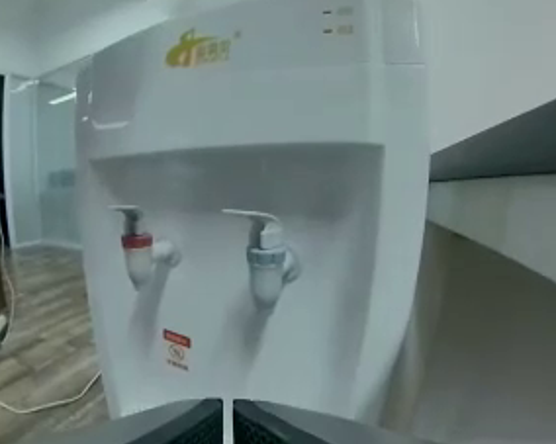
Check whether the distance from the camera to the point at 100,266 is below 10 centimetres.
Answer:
no
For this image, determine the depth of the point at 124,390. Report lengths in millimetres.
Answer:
roughly 272 millimetres
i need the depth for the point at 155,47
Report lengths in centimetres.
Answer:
roughly 19.8 centimetres
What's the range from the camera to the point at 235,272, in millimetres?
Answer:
roughly 239 millimetres
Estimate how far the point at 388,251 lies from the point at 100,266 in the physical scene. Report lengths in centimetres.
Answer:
roughly 25.3 centimetres
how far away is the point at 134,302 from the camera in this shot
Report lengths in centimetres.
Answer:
roughly 27.6 centimetres
